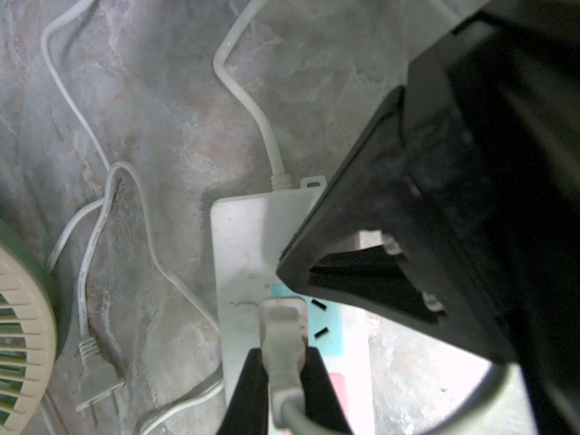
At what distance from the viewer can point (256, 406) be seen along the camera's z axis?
2.54 inches

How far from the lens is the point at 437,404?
0.139 metres

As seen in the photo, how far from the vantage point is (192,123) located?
0.534 feet

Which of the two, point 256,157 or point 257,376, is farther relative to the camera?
point 256,157

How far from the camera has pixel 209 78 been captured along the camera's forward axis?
6.28 inches

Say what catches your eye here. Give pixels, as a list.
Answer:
- grey-white plug (282, 327)

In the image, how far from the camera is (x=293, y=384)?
6.9 centimetres

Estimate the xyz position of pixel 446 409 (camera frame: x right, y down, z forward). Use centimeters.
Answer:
(8.7, 10.1, 13.8)

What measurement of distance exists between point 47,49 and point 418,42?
263mm

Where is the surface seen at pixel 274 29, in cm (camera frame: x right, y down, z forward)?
(-1.0, -10.9, 15.1)

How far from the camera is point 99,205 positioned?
17.5 cm

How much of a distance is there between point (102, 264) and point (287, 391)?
179mm

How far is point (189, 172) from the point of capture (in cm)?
16.4

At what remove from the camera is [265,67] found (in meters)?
0.153

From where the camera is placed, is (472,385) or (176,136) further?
(176,136)

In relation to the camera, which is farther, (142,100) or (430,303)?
(142,100)

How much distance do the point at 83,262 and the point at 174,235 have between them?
8.0 cm

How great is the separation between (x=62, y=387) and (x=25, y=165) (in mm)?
169
